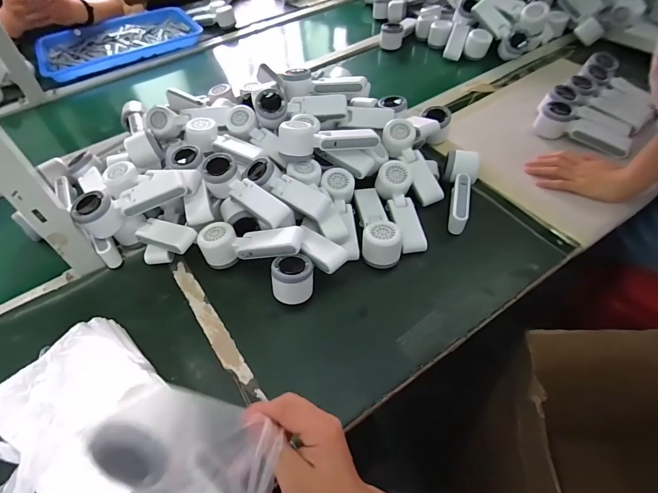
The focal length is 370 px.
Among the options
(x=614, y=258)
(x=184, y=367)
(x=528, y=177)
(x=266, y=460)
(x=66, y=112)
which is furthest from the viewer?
(x=66, y=112)

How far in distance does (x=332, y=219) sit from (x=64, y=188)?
511 mm

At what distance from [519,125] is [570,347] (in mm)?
519

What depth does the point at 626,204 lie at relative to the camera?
628mm

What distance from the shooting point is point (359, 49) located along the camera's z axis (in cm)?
106.7

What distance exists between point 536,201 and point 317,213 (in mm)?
419

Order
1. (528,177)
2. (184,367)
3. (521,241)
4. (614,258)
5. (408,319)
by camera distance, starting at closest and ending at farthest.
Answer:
(184,367), (408,319), (521,241), (528,177), (614,258)

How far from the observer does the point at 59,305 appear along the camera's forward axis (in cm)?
52.0

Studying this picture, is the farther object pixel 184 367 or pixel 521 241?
pixel 521 241

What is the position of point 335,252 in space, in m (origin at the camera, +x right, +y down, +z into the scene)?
(0.007, 0.008, 0.517)

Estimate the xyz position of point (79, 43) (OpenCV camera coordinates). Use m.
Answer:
(-0.792, -0.644, 1.114)

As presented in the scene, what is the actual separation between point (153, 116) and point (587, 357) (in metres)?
1.027

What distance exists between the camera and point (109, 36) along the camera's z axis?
1126 mm

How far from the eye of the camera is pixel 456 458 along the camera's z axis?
667 millimetres

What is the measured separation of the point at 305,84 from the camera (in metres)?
0.735

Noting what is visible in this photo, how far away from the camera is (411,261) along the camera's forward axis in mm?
591

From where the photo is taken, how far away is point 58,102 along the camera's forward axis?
0.964m

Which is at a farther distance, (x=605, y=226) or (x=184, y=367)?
(x=605, y=226)

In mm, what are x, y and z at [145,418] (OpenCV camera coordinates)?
(-134, 126, 260)

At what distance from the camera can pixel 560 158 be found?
68.6cm

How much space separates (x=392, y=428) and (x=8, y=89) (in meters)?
1.263

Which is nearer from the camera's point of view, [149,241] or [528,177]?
[149,241]

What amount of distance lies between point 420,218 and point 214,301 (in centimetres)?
35.6
